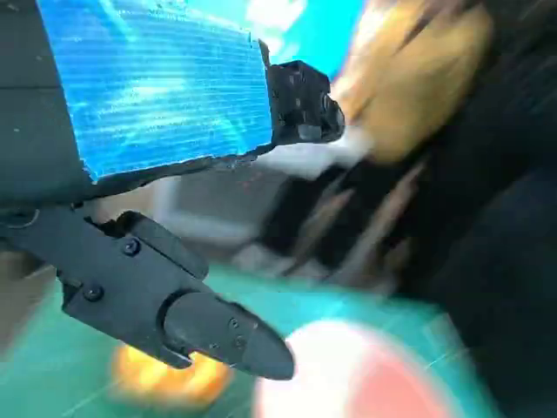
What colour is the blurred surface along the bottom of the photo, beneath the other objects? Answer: Green, slightly teal
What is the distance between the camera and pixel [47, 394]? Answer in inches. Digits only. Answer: 12.4
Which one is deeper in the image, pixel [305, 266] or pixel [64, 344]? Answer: pixel [305, 266]
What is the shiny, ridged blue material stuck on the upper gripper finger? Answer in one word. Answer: Tape
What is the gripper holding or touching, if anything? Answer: The gripper doesn't appear to be holding anything.
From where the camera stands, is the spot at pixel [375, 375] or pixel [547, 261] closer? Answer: spot at pixel [375, 375]
